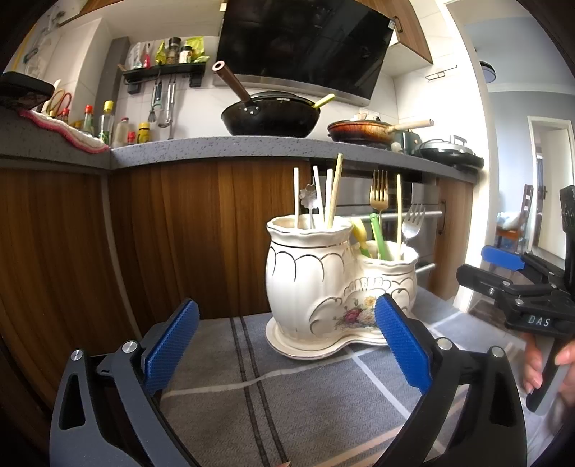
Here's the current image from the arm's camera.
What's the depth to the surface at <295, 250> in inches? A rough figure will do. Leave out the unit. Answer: 7
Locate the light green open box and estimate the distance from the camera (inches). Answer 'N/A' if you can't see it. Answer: N/A
